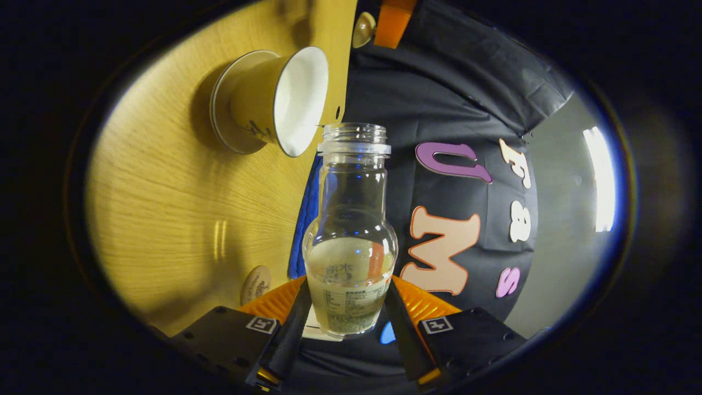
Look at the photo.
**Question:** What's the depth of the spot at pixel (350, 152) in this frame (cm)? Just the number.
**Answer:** 8.6

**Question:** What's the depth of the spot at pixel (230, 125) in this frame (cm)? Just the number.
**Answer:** 8.5

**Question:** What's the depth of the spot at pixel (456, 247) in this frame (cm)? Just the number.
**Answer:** 58.1

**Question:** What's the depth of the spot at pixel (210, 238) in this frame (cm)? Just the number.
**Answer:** 11.5

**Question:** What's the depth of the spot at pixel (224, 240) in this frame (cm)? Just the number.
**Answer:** 13.7

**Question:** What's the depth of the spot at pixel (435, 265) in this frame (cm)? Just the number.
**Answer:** 56.6

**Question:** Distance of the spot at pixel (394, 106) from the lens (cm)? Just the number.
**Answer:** 70.8

